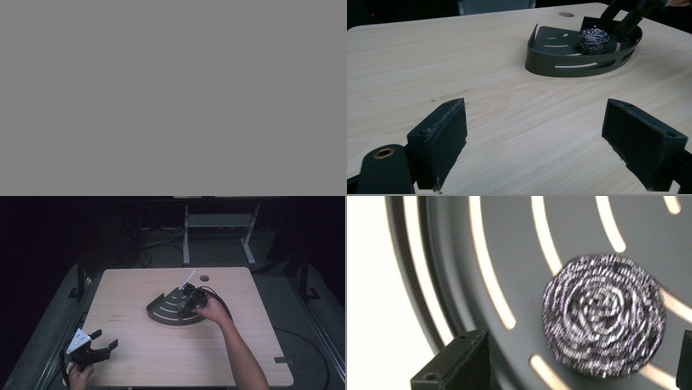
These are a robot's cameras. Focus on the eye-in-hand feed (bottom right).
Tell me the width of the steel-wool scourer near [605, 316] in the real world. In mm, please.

56 mm

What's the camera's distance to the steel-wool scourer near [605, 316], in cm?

11.8 cm

